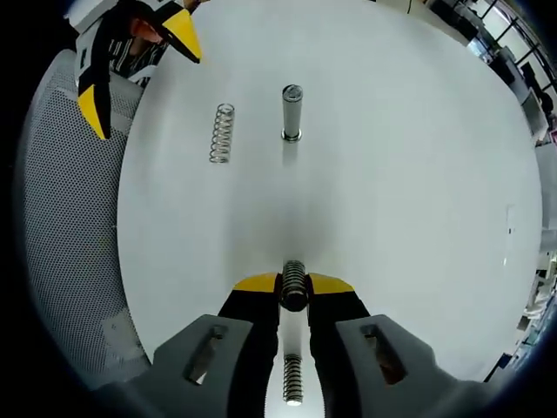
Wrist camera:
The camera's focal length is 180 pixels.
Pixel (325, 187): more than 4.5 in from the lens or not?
yep
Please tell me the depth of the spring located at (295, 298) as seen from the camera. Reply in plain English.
It's roughly 3.6 in from the lens.
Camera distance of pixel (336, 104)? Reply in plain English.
The camera is 6.2 in from pixel (336, 104).
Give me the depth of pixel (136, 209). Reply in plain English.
About 5.5 in from the camera.
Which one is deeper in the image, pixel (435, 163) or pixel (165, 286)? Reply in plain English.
That's pixel (435, 163).
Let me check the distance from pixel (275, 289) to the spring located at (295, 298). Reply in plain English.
My estimate is 0.5 in.
